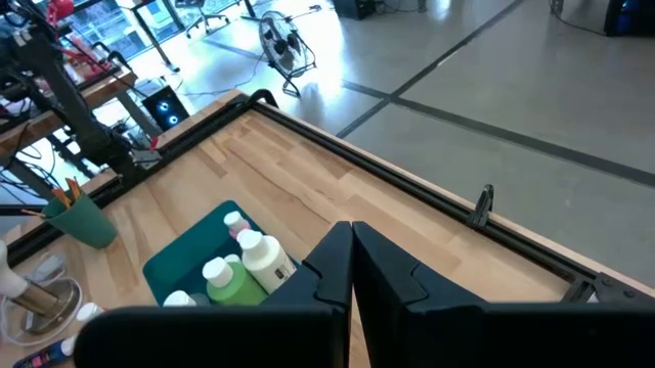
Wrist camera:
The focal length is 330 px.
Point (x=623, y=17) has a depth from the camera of 7 feet.
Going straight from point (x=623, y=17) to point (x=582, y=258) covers 8 feet.
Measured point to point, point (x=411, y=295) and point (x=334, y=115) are 8 feet apart.
